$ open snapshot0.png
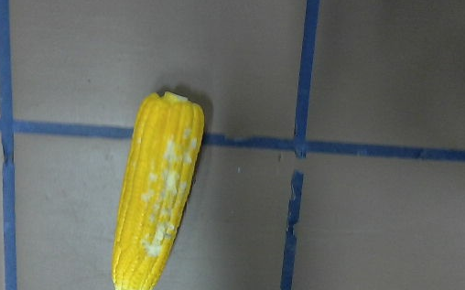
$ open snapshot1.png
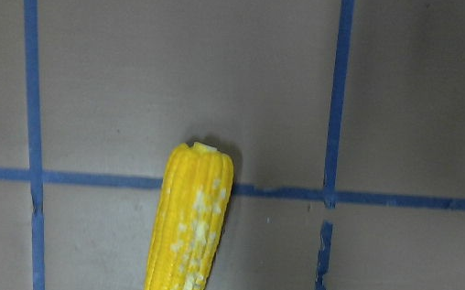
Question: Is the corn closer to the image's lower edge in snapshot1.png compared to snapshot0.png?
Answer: yes

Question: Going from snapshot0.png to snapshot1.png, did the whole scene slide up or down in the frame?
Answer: down

